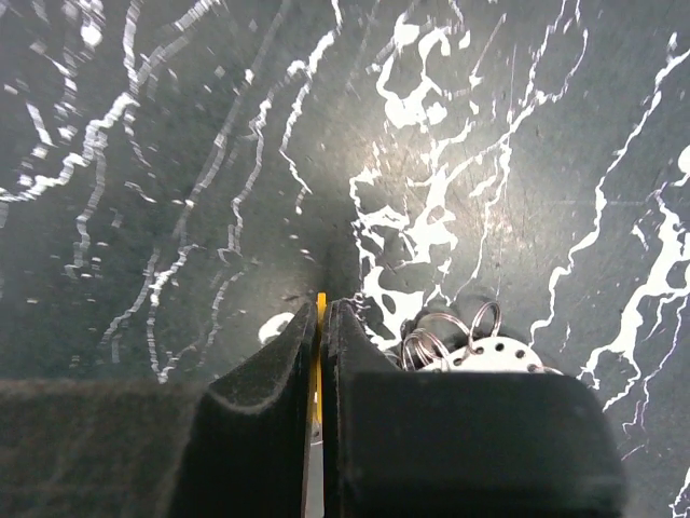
Does the surface at (583, 261) lie beyond 30 centimetres of the camera?
No
Does the surface at (466, 148) lie beyond 9 centimetres of the camera?
Yes
Does the surface at (123, 172) lie beyond 8.7 centimetres of the camera?
Yes
Does the surface at (397, 65) lie beyond 40 centimetres of the camera?
No
Does the surface at (635, 199) lie beyond 9 centimetres of the camera?
Yes
